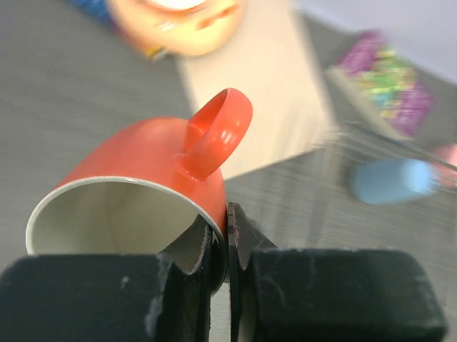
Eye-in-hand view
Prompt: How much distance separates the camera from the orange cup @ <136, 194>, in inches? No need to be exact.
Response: 7 in

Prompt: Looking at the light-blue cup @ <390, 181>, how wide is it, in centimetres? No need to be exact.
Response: 7 cm

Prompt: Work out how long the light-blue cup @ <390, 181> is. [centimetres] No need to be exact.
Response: 14 cm

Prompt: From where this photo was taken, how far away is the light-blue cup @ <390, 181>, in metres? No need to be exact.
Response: 0.43 m

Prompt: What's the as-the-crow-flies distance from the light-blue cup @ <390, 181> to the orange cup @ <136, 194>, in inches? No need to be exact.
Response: 16 in

